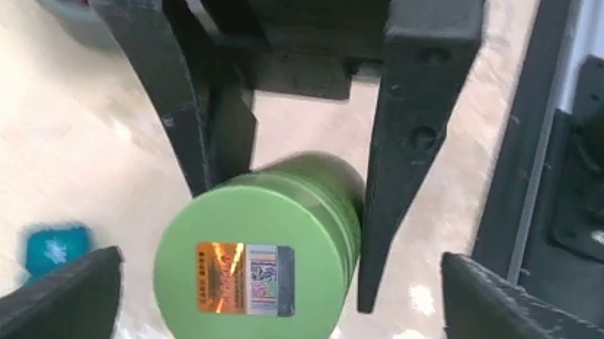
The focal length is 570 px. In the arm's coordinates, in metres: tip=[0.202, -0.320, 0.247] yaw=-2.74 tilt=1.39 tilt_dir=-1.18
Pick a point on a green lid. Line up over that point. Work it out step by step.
Green lid: pixel (253, 266)
Where the gripper would land: (279, 266)
Error right in the image ≈ -0.006 m
Error up in the image ≈ -0.002 m
Image right, in the arm's axes = (cos(yaw), sin(yaw)) = (cos(-2.74), sin(-2.74)) = (-0.920, -0.391)
Image up, in the arm's axes = (-sin(yaw), cos(yaw)) = (0.391, -0.920)
Move = error right × image right + error up × image up = -0.006 × (-0.920, -0.391) + (-0.002) × (0.391, -0.920) = (0.005, 0.004) m
Goal = tip + move = (0.202, -0.320) + (0.005, 0.004) = (0.207, -0.316) m
Distance to move = √(0.005² + 0.004²) = 0.006 m
Lined up before the move (within 0.02 m)? 0.006 < 0.02, so yes
